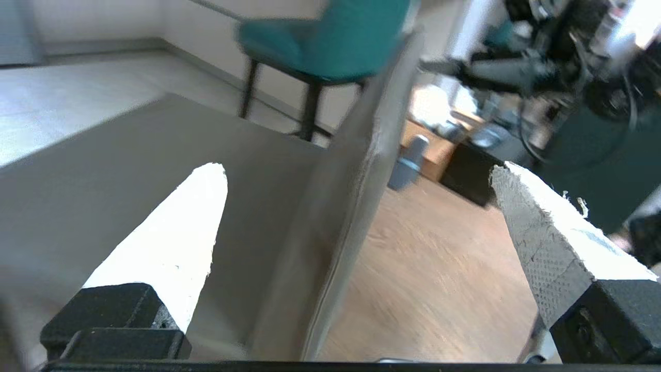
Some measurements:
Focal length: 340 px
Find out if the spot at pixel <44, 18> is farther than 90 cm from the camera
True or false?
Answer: True.
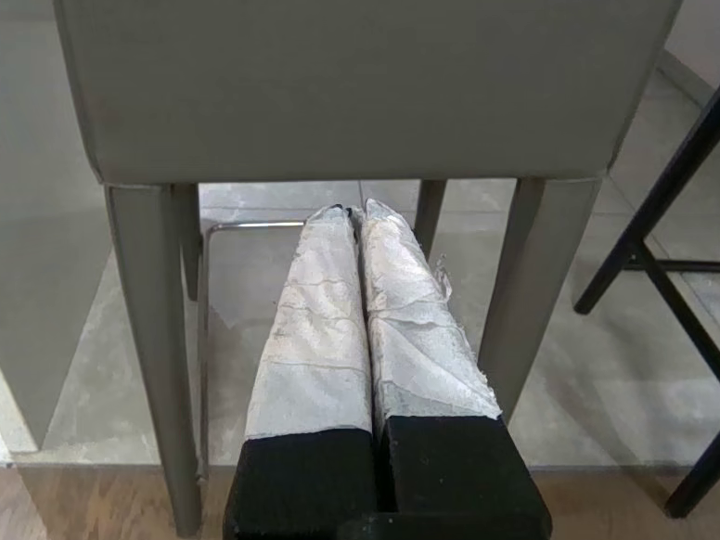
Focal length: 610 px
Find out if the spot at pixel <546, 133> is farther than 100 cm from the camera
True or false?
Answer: False.
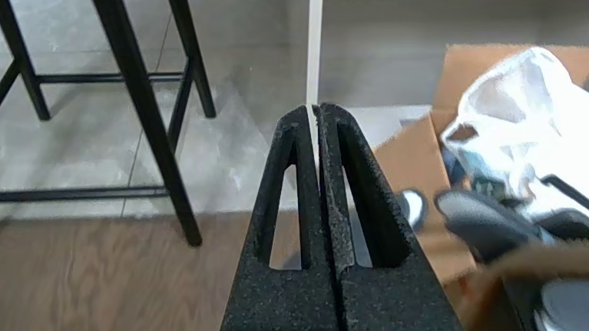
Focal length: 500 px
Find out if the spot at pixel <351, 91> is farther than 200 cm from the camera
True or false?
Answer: False.
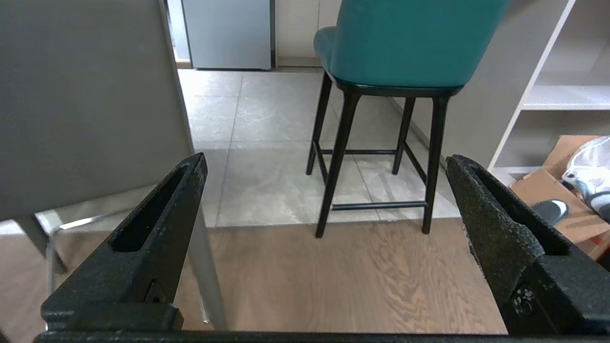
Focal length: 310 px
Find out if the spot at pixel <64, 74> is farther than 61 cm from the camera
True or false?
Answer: False.
